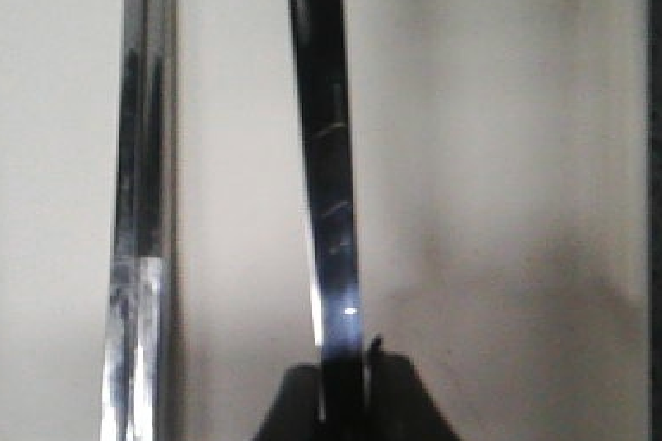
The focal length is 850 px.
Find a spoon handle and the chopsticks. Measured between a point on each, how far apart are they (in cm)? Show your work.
Spoon handle: at (319, 57), depth ≈ 9.8 cm
Chopsticks: at (142, 145), depth ≈ 15.1 cm
Gap across the image ≈ 3.3 cm
Depth gap = 15.1 − 9.8 = 5.3 cm
Distance = √(gap across the image² + depth gap²) = √(3.3² + 5.3²) = 6.2 cm
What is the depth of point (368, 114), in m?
0.15
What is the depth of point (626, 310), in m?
0.14
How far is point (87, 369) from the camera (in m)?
0.15
